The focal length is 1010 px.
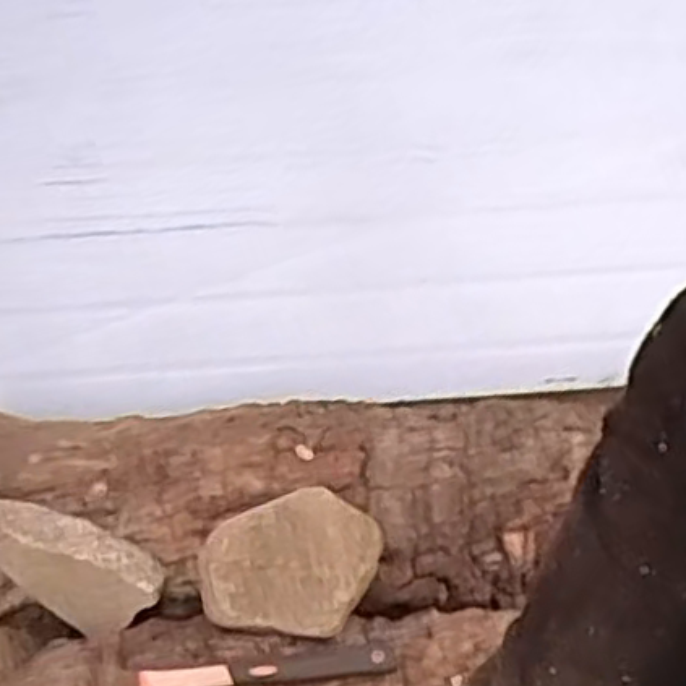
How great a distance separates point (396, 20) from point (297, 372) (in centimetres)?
53.2

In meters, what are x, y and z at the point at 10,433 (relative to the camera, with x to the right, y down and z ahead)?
(-0.444, 0.121, 1.324)

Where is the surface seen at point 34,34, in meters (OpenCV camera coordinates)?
(-0.437, -0.436, 1.451)

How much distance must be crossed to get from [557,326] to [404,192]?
308mm

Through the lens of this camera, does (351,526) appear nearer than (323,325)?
Yes

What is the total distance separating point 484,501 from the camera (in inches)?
48.14

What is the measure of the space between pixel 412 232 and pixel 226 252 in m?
0.278

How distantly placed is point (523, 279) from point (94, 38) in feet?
2.350

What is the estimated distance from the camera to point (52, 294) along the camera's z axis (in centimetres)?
148.8

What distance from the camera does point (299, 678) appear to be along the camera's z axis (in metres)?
1.083

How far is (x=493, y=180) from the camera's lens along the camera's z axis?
152.8 centimetres

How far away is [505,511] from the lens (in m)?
1.222

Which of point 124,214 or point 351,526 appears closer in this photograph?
point 351,526

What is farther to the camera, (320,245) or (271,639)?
(320,245)

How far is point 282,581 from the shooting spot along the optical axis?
112.6 centimetres

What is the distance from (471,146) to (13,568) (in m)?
0.875

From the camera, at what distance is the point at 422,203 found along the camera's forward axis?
1529 mm

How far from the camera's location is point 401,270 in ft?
4.991

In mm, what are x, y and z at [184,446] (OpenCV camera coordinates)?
(-205, 134, 1294)

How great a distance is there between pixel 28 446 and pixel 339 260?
20.97 inches

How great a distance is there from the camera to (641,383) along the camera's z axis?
406mm
